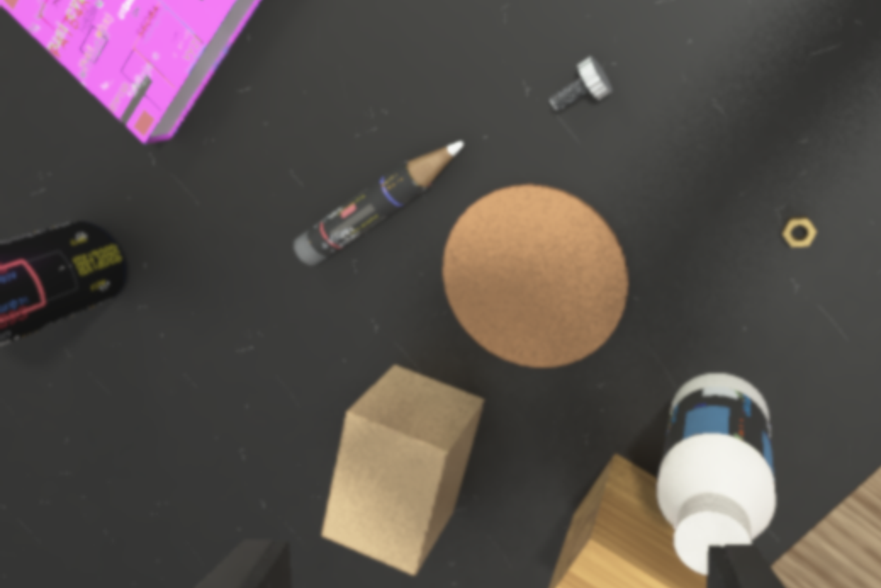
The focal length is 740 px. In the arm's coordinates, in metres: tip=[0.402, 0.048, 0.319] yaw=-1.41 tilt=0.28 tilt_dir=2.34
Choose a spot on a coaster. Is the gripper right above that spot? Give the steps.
Coaster: pixel (535, 276)
Going straight down, the gripper lands at: (659, 212)
Error right in the picture: about -0.063 m
Error up in the picture: about -0.037 m
Picture right, in the arm's axes = (cos(yaw), sin(yaw)) = (cos(-1.41), sin(-1.41)) = (0.160, -0.987)
Picture up, in the arm's axes = (-sin(yaw), cos(yaw)) = (0.987, 0.160)
Move = error right * picture right + error up * picture up = -0.063 * (0.160, -0.987) + (-0.037) * (0.987, 0.160) = (-0.047, 0.056) m
New position = tip + move = (0.402, 0.048) + (-0.047, 0.056) = (0.355, 0.104) m
Length of the move = sqrt((-0.047)^2 + 0.056^2) = 0.073 m
Lined up (within 0.02 m)? 0.073 >= 0.02, so no
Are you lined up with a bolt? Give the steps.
Bolt: pixel (581, 87)
Going straight down, the gripper lands at: (659, 212)
Error right in the picture: about -0.038 m
Error up in the picture: about 0.061 m
Picture right, in the arm's axes = (cos(yaw), sin(yaw)) = (cos(-1.41), sin(-1.41)) = (0.160, -0.987)
Picture up, in the arm's axes = (-sin(yaw), cos(yaw)) = (0.987, 0.160)
Move = error right * picture right + error up * picture up = -0.038 * (0.160, -0.987) + 0.061 * (0.987, 0.160) = (0.054, 0.047) m
New position = tip + move = (0.402, 0.048) + (0.054, 0.047) = (0.456, 0.095) m
Length of the move = sqrt(0.054^2 + 0.047^2) = 0.072 m
Lined up (within 0.02 m)? 0.072 >= 0.02, so no
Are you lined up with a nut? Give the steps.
Nut: pixel (798, 240)
Going straight down, the gripper lands at: (659, 212)
Error right in the picture: about 0.066 m
Error up in the picture: about -0.009 m
Picture right, in the arm's axes = (cos(yaw), sin(yaw)) = (cos(-1.41), sin(-1.41)) = (0.160, -0.987)
Picture up, in the arm's axes = (-sin(yaw), cos(yaw)) = (0.987, 0.160)
Move = error right * picture right + error up * picture up = 0.066 * (0.160, -0.987) + (-0.009) * (0.987, 0.160) = (0.002, -0.067) m
New position = tip + move = (0.402, 0.048) + (0.002, -0.067) = (0.404, -0.019) m
Length of the move = sqrt(0.002^2 + (-0.067)^2) = 0.067 m
Lined up (within 0.02 m)? 0.067 >= 0.02, so no
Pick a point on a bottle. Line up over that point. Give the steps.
Bottle: pixel (717, 466)
Going straight down, the gripper lands at: (659, 212)
Error right in the picture: about 0.036 m
Error up in the picture: about -0.089 m
Picture right, in the arm's axes = (cos(yaw), sin(yaw)) = (cos(-1.41), sin(-1.41)) = (0.160, -0.987)
Picture up, in the arm's axes = (-sin(yaw), cos(yaw)) = (0.987, 0.160)
Move = error right * picture right + error up * picture up = 0.036 * (0.160, -0.987) + (-0.089) * (0.987, 0.160) = (-0.082, -0.050) m
New position = tip + move = (0.402, 0.048) + (-0.082, -0.050) = (0.320, -0.002) m
Length of the move = sqrt((-0.082)^2 + (-0.050)^2) = 0.096 m
Already lined up (within 0.02 m)? 0.096 >= 0.02, so no
